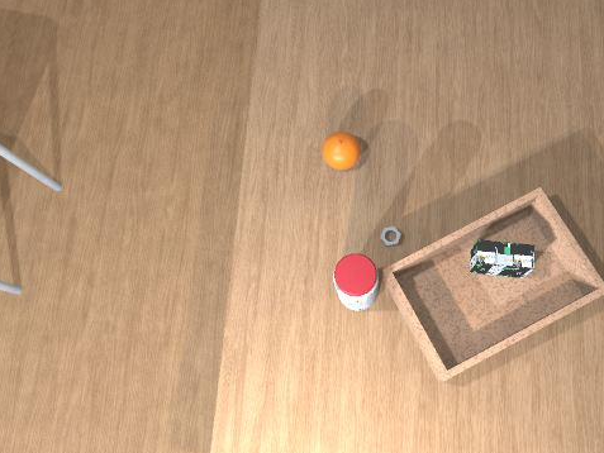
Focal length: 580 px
Of the surface at (326, 300) and the jar at (356, 281), the one sitting further away is the surface at (326, 300).
Of the surface at (180, 380) and the surface at (337, 152), the lower depth value goes to the surface at (337, 152).
The distance from the box at (502, 258) to the jar at (356, 281) is 10 inches.
Looking through the camera, the box at (502, 258) is about 36 inches away.
The surface at (212, 253) has a depth from the camera of 78 inches.
From the camera's viewpoint, the farther of the surface at (23, 405) and the surface at (283, 128) is the surface at (23, 405).
distance from the surface at (212, 253) to the surface at (180, 380) is roughly 17 inches
Judging by eye, the surface at (127, 208) is 81 inches from the camera.
